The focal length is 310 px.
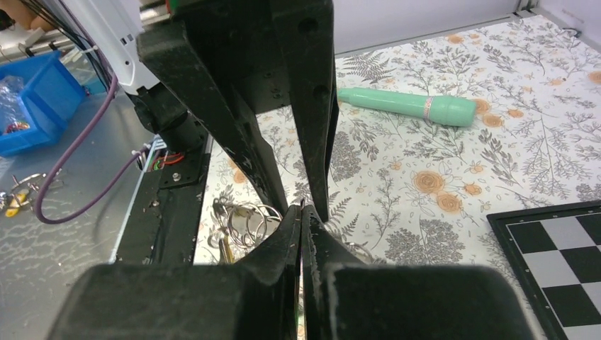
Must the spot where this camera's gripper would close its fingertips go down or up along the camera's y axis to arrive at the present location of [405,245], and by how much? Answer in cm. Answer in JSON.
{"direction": "down", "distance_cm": 6.9}

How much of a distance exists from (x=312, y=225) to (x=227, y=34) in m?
0.087

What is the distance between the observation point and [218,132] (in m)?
0.147

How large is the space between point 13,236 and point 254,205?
42.9 cm

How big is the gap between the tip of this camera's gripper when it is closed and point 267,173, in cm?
3.1

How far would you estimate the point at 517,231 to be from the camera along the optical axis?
13.18 inches

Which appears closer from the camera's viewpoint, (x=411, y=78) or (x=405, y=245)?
(x=405, y=245)

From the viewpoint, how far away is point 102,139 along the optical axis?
645mm

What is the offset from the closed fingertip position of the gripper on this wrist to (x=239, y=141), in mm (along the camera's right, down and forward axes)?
(-31, -34, 3)

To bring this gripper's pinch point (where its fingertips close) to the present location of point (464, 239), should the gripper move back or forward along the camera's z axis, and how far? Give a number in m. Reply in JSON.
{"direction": "forward", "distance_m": 0.213}

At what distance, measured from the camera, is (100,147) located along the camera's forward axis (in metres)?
0.629

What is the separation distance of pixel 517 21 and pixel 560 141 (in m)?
0.362

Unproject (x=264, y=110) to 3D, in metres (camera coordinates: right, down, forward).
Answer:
(-0.026, -0.041, 0.199)

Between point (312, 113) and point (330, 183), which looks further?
point (330, 183)

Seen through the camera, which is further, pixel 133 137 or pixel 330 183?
pixel 133 137

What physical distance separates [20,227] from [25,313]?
18.2 centimetres

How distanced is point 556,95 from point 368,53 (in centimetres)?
35.0

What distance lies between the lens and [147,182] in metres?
0.528

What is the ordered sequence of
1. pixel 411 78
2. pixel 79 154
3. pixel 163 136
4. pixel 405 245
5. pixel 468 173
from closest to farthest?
pixel 405 245, pixel 468 173, pixel 163 136, pixel 411 78, pixel 79 154

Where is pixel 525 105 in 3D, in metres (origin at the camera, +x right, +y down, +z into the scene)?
(0.352, -0.107, 0.481)

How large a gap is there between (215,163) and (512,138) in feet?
1.534

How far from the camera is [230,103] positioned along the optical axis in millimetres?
143

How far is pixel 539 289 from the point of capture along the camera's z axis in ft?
0.969

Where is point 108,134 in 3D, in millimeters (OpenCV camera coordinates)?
(-423, -85, 658)

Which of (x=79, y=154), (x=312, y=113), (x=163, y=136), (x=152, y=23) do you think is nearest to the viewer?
(x=152, y=23)

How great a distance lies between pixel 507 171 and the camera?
1.349ft

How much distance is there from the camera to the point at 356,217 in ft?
1.347
